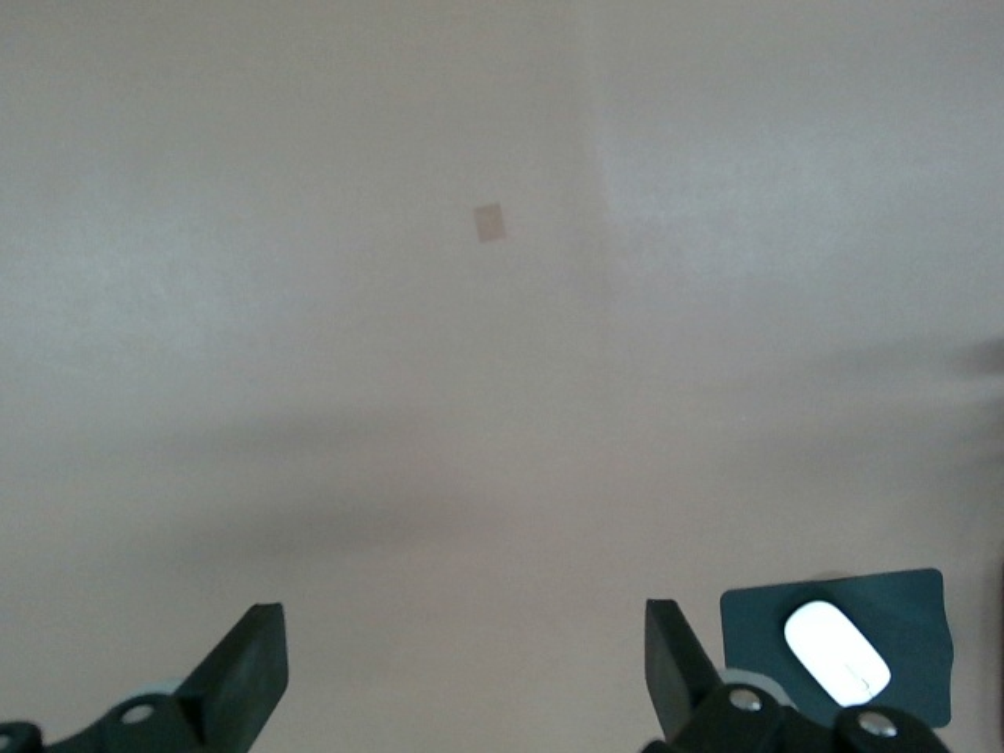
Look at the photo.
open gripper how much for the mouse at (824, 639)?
roughly 5.7 cm
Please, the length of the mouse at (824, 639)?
roughly 10.8 cm
